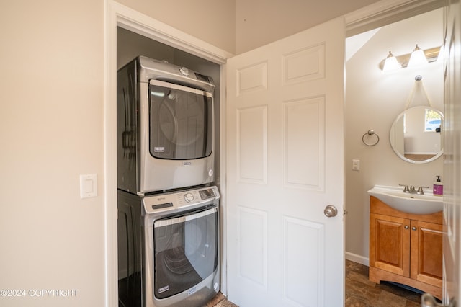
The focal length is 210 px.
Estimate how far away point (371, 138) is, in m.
2.381
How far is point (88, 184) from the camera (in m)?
1.073
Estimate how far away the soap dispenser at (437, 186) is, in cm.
197.9
